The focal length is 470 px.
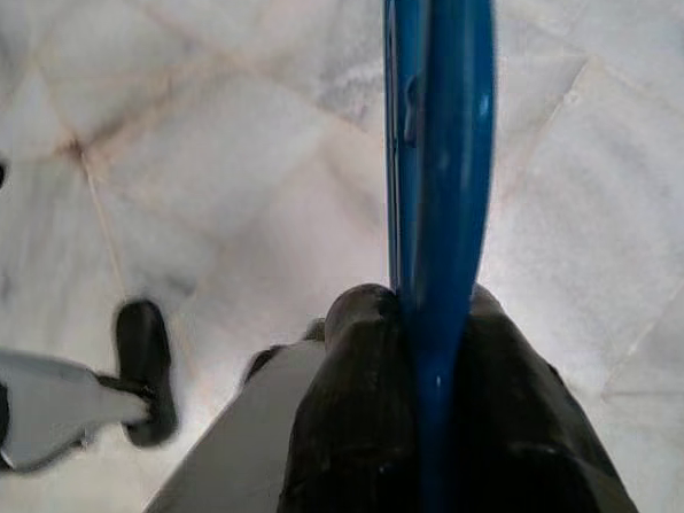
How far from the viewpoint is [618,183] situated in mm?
656

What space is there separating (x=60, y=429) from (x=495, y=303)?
0.478 metres

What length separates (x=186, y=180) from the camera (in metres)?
0.673

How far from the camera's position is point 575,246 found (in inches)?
25.92

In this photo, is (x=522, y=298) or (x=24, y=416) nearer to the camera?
(x=24, y=416)

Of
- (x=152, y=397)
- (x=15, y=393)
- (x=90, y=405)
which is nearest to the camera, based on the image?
(x=15, y=393)

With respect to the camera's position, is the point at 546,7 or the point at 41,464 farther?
the point at 546,7

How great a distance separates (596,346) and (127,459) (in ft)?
2.318

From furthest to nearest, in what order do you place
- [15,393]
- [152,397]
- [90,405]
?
1. [152,397]
2. [90,405]
3. [15,393]

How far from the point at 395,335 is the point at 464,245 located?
0.017 metres

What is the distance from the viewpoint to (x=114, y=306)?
680mm

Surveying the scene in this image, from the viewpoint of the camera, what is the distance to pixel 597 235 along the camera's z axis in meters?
0.658

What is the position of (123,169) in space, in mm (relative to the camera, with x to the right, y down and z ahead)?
(-321, -128, 675)

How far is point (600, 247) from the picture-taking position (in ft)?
2.163

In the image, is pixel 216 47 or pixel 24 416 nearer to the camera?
pixel 24 416

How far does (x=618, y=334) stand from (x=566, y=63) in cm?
39.5

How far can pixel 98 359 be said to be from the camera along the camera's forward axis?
26.86 inches

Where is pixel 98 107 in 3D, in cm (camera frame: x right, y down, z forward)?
(-35.9, -21.9, 67.5)

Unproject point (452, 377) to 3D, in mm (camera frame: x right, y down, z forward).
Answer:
(16, 17, 67)

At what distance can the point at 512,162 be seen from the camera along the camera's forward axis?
65.6 centimetres

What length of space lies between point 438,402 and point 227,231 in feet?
2.079

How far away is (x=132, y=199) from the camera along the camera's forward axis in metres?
0.676

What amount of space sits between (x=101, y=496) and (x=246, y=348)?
0.317 meters
